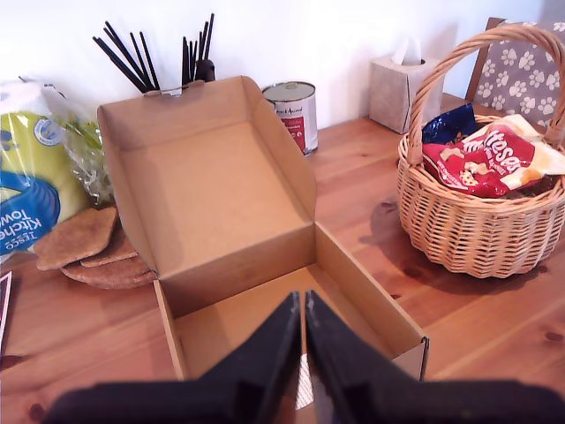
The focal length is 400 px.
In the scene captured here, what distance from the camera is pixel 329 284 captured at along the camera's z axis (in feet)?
1.583

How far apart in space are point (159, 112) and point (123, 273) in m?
0.214

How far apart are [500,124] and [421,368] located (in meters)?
0.300

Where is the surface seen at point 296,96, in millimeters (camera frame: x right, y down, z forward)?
(13, -212, 705)

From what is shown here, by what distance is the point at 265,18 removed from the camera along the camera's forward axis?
0.695 metres

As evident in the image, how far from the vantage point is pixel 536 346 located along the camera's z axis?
0.393 m

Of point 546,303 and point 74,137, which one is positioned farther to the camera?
point 74,137

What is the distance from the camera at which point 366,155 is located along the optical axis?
0.747 m

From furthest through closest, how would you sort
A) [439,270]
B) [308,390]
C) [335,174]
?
[335,174]
[439,270]
[308,390]

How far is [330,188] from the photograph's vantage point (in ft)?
2.174

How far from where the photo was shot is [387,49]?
84.6cm

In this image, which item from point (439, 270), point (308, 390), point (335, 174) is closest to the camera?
point (308, 390)

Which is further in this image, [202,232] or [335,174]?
[335,174]

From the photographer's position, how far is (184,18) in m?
0.634

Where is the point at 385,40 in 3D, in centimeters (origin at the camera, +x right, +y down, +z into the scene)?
(20.0, -36.5, 83.0)

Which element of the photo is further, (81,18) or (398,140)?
(398,140)

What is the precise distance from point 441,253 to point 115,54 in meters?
0.505

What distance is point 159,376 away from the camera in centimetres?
40.3

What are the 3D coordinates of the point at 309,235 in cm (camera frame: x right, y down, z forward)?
(2.6, 2.3, 49.3)

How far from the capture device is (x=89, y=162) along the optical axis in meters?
0.580

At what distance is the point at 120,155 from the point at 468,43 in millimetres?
418

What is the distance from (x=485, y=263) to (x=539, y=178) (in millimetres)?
105

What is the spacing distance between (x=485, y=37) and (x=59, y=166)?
1.741 ft
